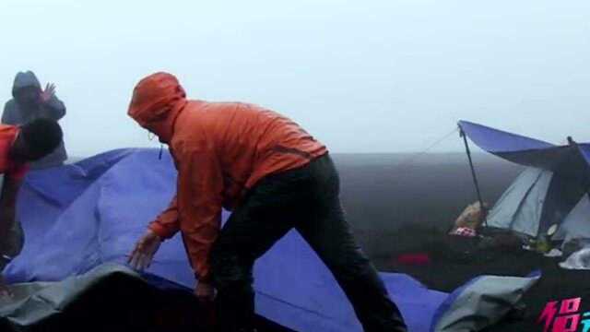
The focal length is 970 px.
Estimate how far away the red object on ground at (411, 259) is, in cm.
928.1
